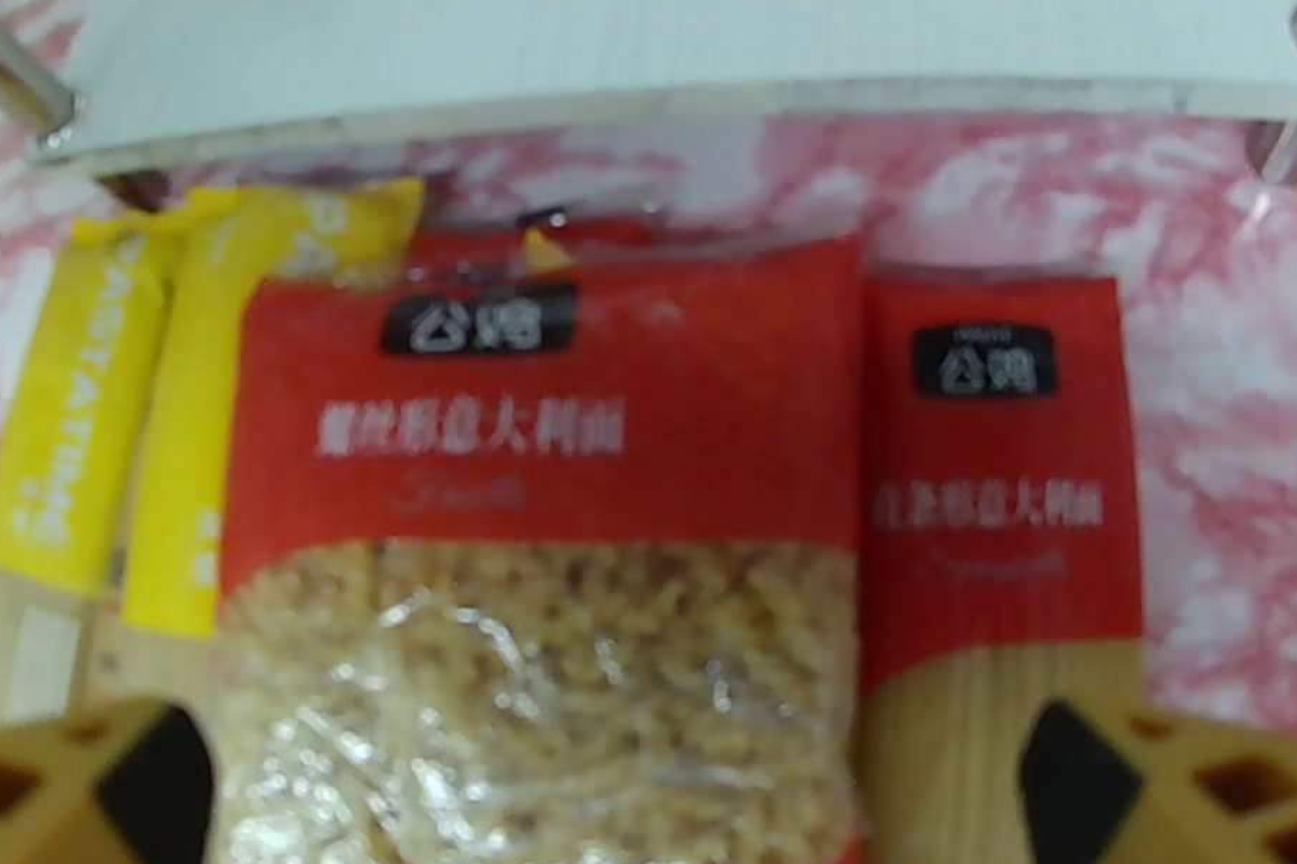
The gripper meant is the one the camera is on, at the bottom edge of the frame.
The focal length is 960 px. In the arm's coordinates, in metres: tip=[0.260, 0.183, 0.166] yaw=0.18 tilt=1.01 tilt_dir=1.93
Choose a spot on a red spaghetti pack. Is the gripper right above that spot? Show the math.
Red spaghetti pack: at (538, 655)
Where the gripper would land: (760, 787)
Error right in the image ≈ -0.045 m
Error up in the image ≈ 0.031 m
Image right, in the arm's axes = (cos(yaw), sin(yaw)) = (cos(0.18), sin(0.18)) = (0.984, 0.179)
Image up, in the arm's axes = (-sin(yaw), cos(yaw)) = (-0.179, 0.984)
Move = error right × image right + error up × image up = -0.045 × (0.984, 0.179) + 0.031 × (-0.179, 0.984) = (-0.050, 0.022) m
New position = tip + move = (0.260, 0.183) + (-0.050, 0.022) = (0.210, 0.205) m
Length of the move = √((-0.050)² + 0.022²) = 0.055 m
Lined up (within 0.02 m)? 0.055 ≥ 0.02, so no
